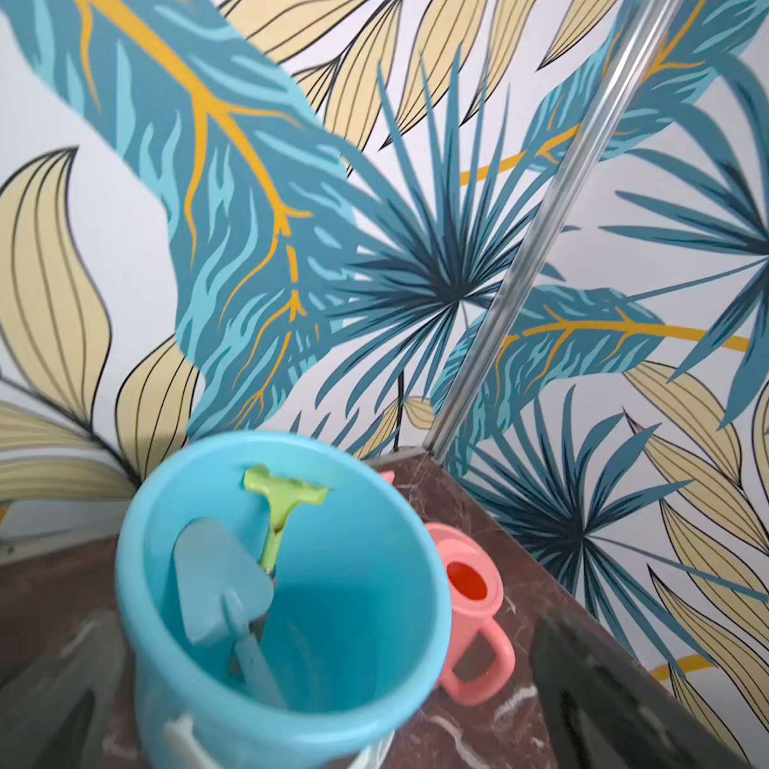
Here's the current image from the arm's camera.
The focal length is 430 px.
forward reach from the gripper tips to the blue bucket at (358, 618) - 18.0 cm.
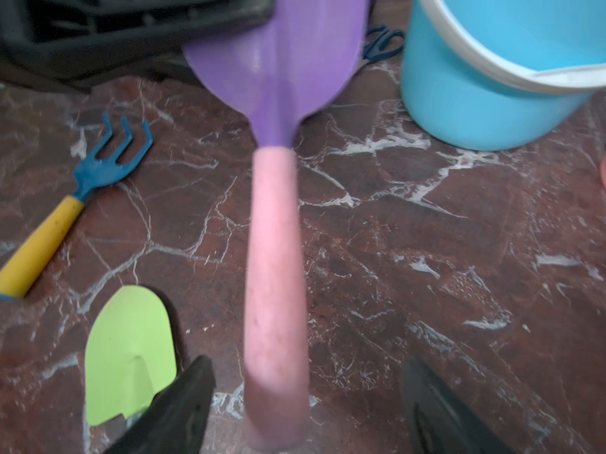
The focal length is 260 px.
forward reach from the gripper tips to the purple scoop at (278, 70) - 5.4 cm.
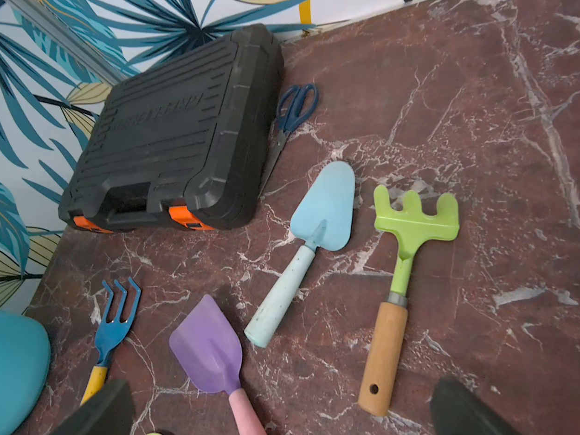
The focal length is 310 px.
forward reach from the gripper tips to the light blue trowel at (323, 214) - 24.3 cm.
